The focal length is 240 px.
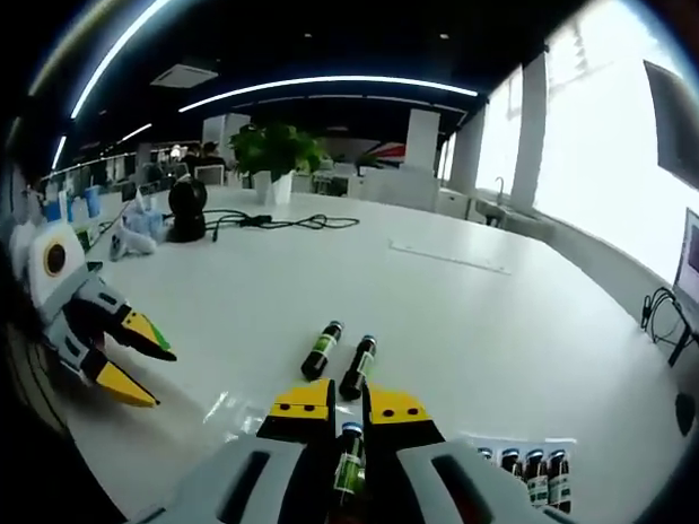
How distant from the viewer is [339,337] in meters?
0.226

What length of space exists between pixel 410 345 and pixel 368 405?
16.5cm

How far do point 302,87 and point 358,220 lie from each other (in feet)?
16.645

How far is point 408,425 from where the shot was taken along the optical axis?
6.8cm

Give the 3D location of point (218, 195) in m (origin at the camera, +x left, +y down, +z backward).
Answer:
(0.643, -0.326, -1.014)

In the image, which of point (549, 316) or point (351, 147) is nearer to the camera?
point (549, 316)

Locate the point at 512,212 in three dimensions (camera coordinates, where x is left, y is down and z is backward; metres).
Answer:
(-1.218, -0.379, -1.468)

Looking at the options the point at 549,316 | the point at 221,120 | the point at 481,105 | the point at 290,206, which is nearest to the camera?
the point at 549,316

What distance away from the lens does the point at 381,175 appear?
4.795 ft

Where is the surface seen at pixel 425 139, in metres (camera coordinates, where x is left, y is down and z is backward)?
(-1.781, -2.942, -4.962)

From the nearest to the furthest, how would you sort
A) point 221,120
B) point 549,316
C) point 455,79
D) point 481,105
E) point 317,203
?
point 549,316 < point 317,203 < point 455,79 < point 481,105 < point 221,120

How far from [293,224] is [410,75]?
13.642 ft

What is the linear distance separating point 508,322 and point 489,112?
4.391 meters

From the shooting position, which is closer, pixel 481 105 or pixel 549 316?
pixel 549 316

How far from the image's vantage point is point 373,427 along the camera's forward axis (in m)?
0.068

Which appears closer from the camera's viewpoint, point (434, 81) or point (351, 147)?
point (434, 81)

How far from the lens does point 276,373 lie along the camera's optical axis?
0.184 metres

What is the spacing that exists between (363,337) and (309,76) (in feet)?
15.977

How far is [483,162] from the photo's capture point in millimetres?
3290

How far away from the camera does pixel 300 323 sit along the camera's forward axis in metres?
0.253

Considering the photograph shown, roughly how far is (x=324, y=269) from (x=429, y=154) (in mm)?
5708

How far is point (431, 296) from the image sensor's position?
0.335m

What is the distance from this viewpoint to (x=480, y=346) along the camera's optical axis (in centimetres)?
23.4
